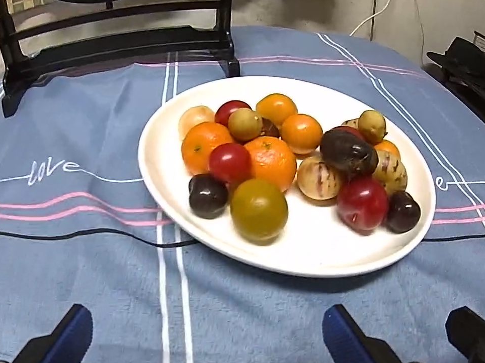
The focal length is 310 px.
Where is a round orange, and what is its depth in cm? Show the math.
Location: (271, 157)
Edge pixels: (245, 147), (295, 172)
Apparent size = √((295 − 245)² + (172 − 147)²) = 56 px
True size ≈ 4.1 cm
Distance from the camera = focal length × true size / apparent size = 310 × 4.1 / 56 = 22.7 cm
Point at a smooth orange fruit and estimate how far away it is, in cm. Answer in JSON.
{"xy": [302, 132], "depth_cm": 24.8}
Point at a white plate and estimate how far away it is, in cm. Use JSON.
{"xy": [316, 245], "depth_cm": 20.5}
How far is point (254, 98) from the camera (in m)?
0.316
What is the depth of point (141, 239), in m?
0.213
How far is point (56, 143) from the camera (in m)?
0.286
